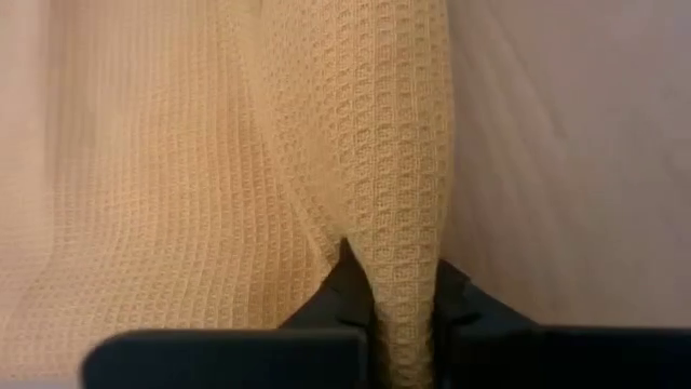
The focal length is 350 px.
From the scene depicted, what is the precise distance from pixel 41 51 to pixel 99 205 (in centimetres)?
8.5

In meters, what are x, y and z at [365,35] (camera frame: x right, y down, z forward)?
(0.004, -0.040, 0.085)

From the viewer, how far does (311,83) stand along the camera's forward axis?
9.8 cm

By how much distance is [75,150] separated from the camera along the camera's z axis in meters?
0.149

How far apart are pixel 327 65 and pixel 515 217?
0.247 feet

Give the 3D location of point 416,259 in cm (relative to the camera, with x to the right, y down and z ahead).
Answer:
(1.5, 1.3, 7.8)

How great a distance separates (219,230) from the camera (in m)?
0.128

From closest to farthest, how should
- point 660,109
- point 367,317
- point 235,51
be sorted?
point 367,317 < point 660,109 < point 235,51

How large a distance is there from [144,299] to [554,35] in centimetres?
17.6

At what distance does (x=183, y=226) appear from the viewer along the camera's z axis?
131mm

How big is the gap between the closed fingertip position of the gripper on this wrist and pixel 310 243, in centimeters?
2.6

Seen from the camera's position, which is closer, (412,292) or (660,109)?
(412,292)

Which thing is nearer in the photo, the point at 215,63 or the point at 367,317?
the point at 367,317

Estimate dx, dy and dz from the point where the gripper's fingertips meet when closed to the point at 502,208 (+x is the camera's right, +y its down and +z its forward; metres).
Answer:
(0.040, -0.016, 0.005)

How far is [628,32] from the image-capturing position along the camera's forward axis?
0.388ft

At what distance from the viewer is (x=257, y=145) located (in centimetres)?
13.2

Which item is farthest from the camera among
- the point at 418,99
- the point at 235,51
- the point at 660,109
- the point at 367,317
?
the point at 235,51

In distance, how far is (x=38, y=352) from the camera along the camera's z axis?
5.03 inches

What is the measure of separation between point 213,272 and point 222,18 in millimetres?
104

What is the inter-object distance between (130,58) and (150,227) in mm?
79

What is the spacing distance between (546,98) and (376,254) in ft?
0.285

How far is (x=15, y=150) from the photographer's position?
153 mm

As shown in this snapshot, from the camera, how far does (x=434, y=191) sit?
0.082 meters

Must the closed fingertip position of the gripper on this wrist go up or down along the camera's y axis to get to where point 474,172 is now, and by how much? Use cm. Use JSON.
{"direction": "up", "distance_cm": 2.8}

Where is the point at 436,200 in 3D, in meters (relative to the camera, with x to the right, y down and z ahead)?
(0.021, 0.000, 0.082)

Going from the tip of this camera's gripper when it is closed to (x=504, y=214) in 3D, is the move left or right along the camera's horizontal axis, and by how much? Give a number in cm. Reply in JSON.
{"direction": "right", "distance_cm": 4.1}

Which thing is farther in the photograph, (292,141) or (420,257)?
(292,141)
